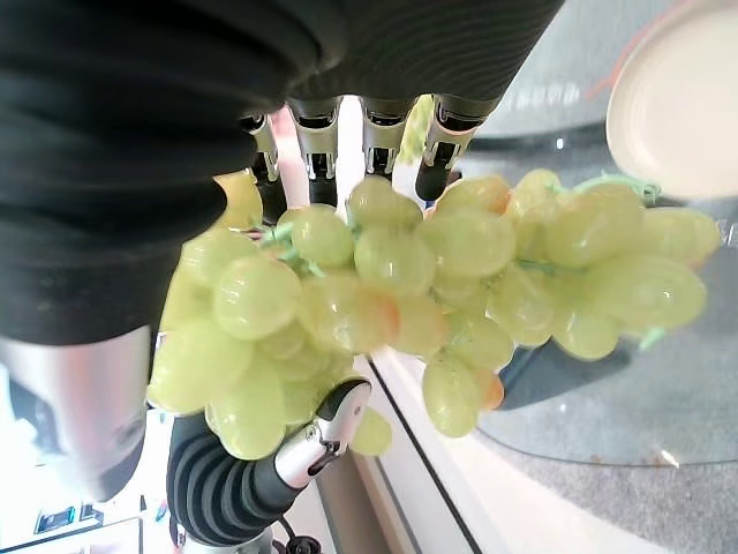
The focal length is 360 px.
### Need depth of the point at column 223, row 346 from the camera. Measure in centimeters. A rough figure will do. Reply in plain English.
Close to 10 cm.

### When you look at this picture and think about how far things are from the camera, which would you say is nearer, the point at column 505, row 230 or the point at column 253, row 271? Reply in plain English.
That's the point at column 253, row 271.

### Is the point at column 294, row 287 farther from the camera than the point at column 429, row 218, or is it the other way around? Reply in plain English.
The point at column 429, row 218 is further away.

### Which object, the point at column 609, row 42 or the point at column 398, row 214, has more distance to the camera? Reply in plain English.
That's the point at column 609, row 42.

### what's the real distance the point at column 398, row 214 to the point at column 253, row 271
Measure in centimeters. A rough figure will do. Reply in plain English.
Estimated: 4 cm.

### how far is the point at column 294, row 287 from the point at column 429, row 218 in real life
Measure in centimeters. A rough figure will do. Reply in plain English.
They're about 5 cm apart.

